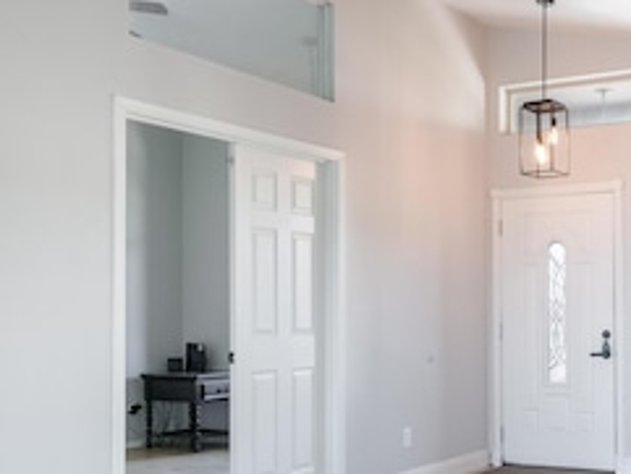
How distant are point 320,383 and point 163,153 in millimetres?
4381

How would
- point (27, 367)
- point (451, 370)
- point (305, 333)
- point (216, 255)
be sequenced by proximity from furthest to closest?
point (216, 255), point (451, 370), point (305, 333), point (27, 367)

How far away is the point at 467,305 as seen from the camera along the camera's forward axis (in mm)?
6811

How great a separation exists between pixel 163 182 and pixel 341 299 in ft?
13.5

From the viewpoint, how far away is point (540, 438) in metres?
6.73

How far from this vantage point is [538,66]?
688cm

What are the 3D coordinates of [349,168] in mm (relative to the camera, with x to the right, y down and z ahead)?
(230, -412, 5797)

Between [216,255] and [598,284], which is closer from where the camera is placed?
[598,284]

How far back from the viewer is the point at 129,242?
8940 millimetres

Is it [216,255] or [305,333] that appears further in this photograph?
[216,255]

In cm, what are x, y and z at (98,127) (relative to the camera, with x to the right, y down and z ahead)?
(-92, -47, 439)

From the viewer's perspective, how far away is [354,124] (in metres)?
5.87

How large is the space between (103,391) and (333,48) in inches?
101

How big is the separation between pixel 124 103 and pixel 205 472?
3593 millimetres

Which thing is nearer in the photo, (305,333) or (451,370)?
(305,333)

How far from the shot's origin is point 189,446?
848cm

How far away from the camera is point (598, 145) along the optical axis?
663 cm

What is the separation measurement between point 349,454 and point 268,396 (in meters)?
0.72

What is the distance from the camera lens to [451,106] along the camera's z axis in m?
6.79

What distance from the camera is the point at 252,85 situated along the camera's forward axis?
204 inches

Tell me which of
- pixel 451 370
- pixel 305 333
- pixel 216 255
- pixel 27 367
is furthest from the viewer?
pixel 216 255

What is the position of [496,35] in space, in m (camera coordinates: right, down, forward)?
(1.40, -1.55, 7.12)

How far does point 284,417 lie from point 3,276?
193cm
